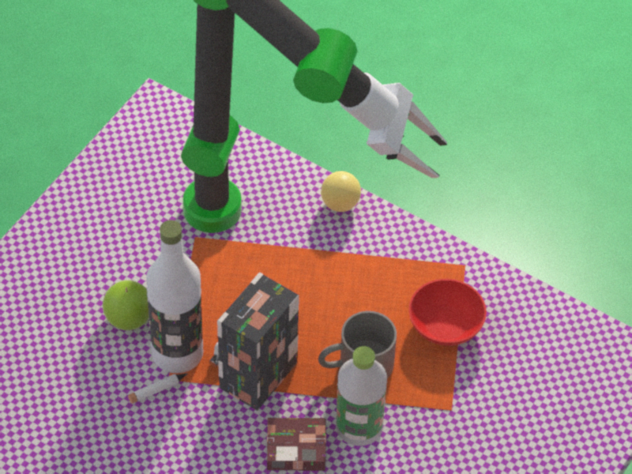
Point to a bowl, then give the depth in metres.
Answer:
[447, 311], 3.349 metres

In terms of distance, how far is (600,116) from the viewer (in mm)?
4756

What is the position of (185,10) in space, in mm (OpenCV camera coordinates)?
(-286, -495, 4913)

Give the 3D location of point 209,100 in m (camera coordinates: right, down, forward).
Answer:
(-0.152, -0.194, 3.205)

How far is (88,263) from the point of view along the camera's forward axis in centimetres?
339.6

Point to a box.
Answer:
[296,444]

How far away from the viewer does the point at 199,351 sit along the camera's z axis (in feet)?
10.733

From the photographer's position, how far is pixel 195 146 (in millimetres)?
3281

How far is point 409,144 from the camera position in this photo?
469.9 cm

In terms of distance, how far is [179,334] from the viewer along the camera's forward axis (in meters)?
3.200

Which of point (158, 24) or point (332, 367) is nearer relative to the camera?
point (332, 367)

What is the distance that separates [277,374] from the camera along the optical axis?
3.242 meters

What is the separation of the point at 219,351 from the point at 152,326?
0.353 feet

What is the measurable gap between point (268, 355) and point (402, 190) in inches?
59.20

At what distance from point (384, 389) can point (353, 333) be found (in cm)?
18.1

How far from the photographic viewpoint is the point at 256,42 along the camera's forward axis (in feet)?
15.952

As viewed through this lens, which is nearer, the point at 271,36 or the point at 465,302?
the point at 271,36

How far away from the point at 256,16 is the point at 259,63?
183.2 centimetres

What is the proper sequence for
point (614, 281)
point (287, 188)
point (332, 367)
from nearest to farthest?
1. point (332, 367)
2. point (287, 188)
3. point (614, 281)
